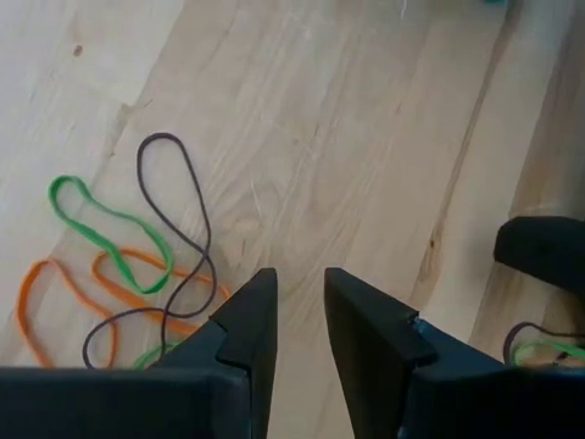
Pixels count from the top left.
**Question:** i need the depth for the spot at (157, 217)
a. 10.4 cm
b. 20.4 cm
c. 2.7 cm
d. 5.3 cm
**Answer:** b

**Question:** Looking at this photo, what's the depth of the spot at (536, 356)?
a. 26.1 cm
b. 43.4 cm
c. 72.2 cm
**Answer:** a

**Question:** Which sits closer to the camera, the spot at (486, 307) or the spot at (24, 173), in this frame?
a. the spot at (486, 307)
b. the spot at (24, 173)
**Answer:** b

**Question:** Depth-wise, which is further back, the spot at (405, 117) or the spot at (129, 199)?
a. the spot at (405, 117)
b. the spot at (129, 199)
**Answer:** a

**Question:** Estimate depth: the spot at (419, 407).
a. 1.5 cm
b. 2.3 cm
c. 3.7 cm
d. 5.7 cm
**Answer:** d

